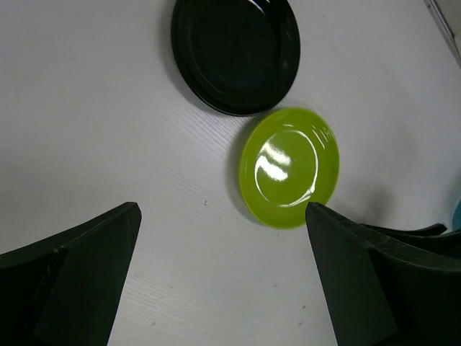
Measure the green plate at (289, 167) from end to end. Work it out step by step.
Real size ≈ 14.9 cm
Opposite edges: (248, 208), (329, 126)
Apparent size = √((329 − 248)² + (208 − 126)²) = 115 px
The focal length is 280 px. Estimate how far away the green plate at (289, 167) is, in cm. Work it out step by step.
Depth = focal length × real size / apparent size = 280 × 14.9 / 115 = 36.3 cm
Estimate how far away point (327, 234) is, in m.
0.12
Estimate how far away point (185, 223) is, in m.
0.31
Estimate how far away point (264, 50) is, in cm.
31.4
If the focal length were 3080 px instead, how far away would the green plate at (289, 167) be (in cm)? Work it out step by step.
Depth = focal length × real size / apparent size = 3080 × 14.9 / 115 = 399.1 cm
